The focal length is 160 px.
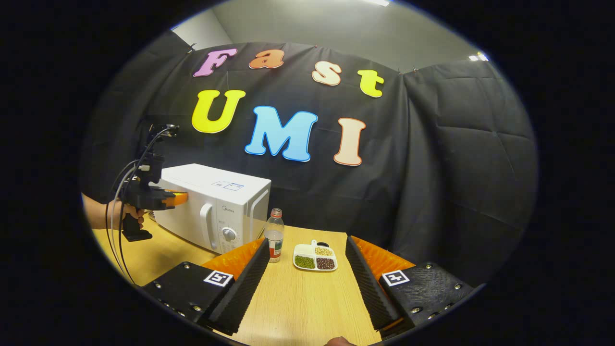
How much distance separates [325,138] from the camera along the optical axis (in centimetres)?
75.8

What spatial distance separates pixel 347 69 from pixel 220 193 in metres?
1.023

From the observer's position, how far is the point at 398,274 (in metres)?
0.061

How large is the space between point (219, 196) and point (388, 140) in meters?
0.818

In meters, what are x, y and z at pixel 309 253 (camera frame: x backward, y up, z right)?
(-0.475, -0.304, 0.006)

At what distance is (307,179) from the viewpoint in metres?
0.779

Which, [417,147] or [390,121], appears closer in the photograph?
[417,147]

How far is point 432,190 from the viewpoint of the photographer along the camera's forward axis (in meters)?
0.522

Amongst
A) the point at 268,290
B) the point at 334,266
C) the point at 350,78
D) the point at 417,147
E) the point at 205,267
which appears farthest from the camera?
the point at 350,78

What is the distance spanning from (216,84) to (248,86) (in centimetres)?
24.1

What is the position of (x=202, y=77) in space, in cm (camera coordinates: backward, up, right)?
(-66.0, 77.9, -73.0)

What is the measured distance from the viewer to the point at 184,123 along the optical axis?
695mm

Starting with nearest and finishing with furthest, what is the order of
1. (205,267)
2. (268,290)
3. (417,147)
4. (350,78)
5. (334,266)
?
(205,267) → (268,290) → (334,266) → (417,147) → (350,78)

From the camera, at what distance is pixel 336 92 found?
737mm

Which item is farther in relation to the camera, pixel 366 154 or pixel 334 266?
pixel 366 154

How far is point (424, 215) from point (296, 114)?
84.1 centimetres

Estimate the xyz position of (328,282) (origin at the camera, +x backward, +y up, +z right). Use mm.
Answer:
(-349, -349, 61)

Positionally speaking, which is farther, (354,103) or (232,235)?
(354,103)

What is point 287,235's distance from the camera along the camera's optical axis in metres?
0.612

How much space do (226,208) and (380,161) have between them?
28.76 inches

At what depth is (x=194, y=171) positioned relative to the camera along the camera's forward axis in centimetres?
49.0

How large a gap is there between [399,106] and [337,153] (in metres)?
0.507

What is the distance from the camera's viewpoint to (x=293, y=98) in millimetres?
732
